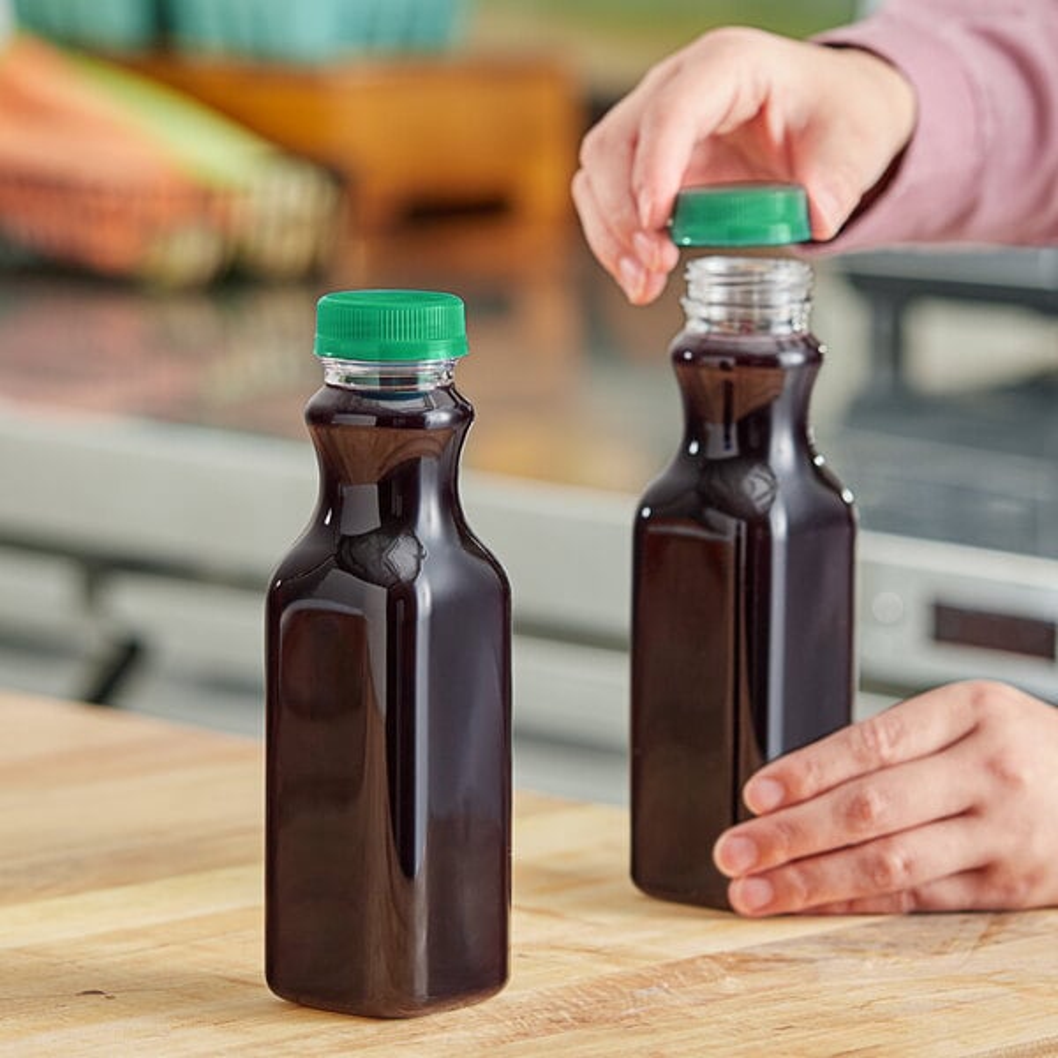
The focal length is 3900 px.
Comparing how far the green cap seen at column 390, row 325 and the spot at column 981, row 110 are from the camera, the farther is the spot at column 981, row 110.
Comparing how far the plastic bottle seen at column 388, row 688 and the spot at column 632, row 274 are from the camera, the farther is the spot at column 632, row 274.
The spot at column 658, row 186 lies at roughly 1.180 m from the camera.
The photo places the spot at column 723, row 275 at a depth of 1.163 m.
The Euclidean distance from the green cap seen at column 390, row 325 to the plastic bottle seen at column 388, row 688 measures 0.098 m.
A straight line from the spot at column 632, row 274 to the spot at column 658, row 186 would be 0.043 m long.
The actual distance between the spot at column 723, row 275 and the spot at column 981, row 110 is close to 0.246 m.
